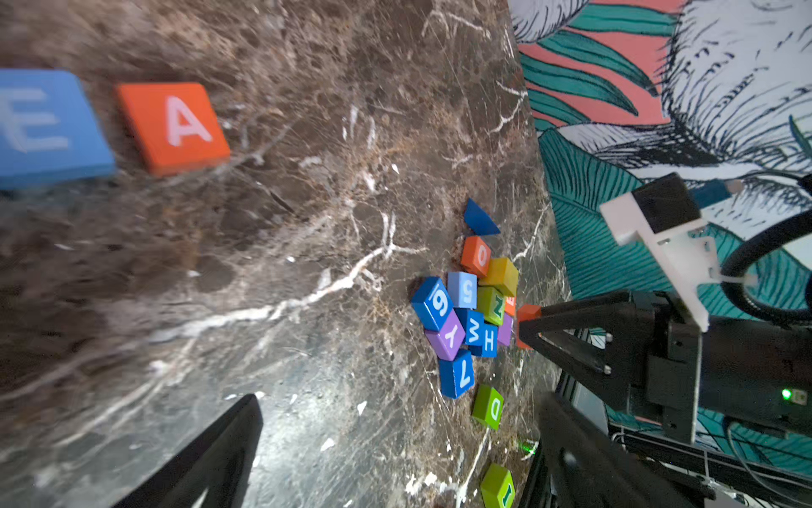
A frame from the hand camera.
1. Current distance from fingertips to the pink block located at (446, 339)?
About 143 mm
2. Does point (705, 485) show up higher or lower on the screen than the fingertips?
Lower
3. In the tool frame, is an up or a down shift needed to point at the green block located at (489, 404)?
Down
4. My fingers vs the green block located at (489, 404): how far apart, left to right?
Right by 86 mm
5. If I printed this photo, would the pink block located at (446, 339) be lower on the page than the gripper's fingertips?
No
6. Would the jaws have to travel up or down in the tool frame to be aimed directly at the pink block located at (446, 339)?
Down
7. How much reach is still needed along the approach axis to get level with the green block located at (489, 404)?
About 115 mm
